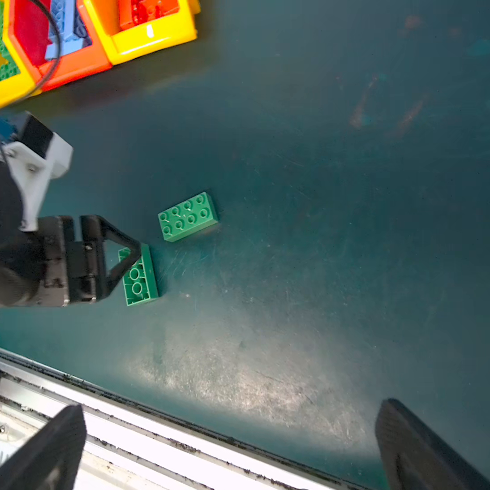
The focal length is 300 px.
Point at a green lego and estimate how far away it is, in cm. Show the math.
Location: (186, 217)
Edge pixels: (162, 228), (213, 206)
Size in pixels = √((213 - 162)² + (228 - 206)²) = 56 px
Actual size ≈ 6.4 cm
Distance from the camera = focal length × actual size / size in pixels = 300 × 6.4 / 56 = 34.3 cm
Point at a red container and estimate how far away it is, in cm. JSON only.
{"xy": [88, 60], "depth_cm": 39.5}
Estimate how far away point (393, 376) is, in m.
0.275
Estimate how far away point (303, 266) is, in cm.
31.2
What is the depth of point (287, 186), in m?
0.328
